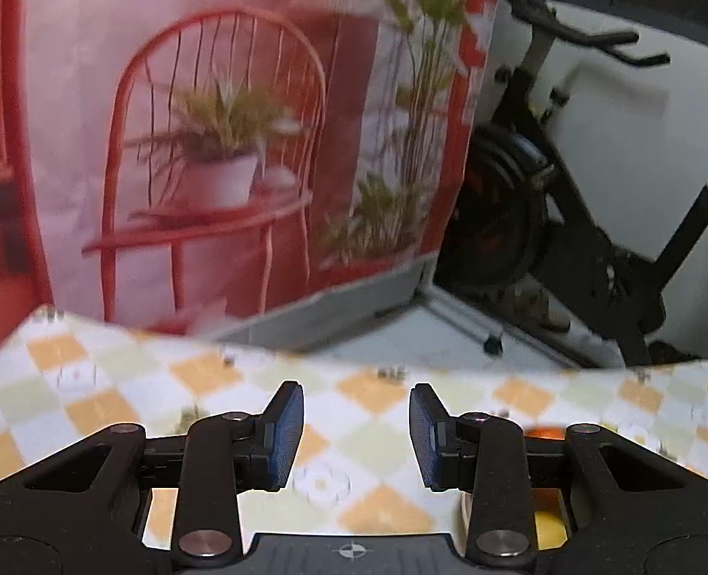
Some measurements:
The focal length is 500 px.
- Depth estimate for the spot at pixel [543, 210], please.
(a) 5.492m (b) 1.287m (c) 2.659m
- b
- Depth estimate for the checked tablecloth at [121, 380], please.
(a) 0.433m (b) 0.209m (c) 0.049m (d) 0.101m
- a
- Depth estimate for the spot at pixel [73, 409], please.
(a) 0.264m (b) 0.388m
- b
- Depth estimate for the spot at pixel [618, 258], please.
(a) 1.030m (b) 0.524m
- a
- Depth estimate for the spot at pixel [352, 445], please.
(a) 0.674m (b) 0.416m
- b
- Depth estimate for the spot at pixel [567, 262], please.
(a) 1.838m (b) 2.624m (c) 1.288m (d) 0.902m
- c
